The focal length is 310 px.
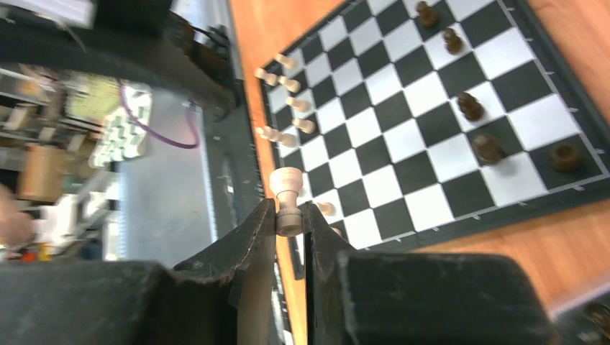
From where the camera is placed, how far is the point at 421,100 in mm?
308

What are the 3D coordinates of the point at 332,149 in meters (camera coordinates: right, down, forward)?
(0.036, -0.025, 0.367)

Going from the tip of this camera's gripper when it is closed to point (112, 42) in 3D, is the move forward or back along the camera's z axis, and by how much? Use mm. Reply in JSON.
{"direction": "forward", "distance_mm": 27}

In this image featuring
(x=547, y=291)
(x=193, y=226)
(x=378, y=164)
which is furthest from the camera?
(x=193, y=226)

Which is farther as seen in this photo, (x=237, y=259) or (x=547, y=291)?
(x=547, y=291)

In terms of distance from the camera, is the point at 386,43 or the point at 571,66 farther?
the point at 386,43

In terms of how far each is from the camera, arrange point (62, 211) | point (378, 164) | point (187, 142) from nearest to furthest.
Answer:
point (378, 164), point (187, 142), point (62, 211)

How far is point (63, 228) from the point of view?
0.929 metres

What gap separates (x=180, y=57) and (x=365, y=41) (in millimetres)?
232

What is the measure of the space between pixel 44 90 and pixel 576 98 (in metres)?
4.174

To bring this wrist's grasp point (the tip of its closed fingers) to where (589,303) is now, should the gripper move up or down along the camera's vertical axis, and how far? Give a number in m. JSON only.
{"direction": "down", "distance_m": 0.076}

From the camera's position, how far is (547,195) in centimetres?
23.3

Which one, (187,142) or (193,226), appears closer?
(193,226)

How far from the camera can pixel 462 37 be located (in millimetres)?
293

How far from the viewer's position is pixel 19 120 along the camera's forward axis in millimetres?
3033

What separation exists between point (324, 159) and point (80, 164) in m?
3.431

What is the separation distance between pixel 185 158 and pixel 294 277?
14.35 inches

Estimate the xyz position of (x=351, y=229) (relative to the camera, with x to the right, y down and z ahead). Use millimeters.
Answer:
(53, 64, 334)

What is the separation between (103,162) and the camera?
2.864 ft

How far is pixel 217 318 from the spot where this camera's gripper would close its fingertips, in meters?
0.095

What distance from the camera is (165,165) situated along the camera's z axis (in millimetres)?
667

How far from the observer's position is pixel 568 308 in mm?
223

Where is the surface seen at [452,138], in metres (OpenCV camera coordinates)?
(0.139, -0.030, 0.284)

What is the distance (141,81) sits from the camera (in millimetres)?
179

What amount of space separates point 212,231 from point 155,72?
0.383 meters

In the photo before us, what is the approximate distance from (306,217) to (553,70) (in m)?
0.256

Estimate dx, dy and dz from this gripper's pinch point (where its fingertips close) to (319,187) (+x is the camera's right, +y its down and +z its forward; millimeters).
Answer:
(27, 2, 222)
